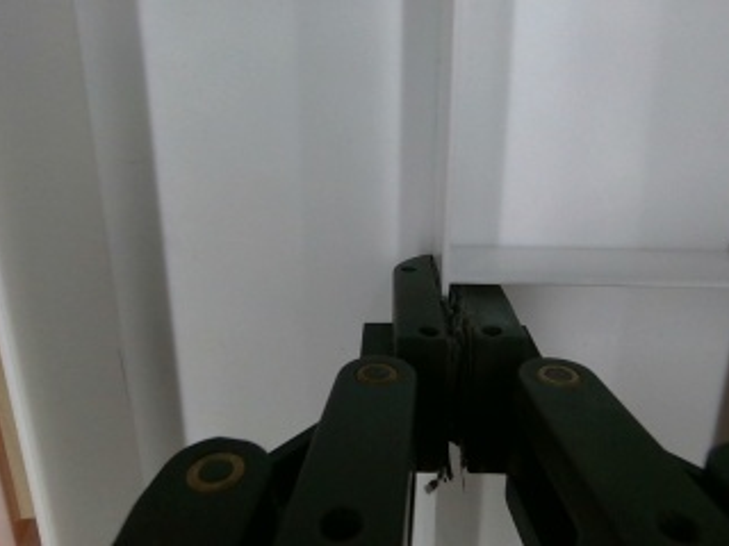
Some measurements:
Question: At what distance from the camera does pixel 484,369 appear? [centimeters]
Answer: Roughly 8.1 centimeters.

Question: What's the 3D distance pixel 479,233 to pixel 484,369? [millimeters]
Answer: 88 millimeters

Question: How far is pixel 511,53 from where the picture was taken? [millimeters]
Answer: The camera is 144 millimeters from pixel 511,53.

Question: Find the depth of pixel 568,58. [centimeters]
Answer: I'd say 14.5 centimeters.

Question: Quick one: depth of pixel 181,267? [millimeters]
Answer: Pixel 181,267 sits about 175 millimeters away.

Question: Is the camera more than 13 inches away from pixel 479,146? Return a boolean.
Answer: False

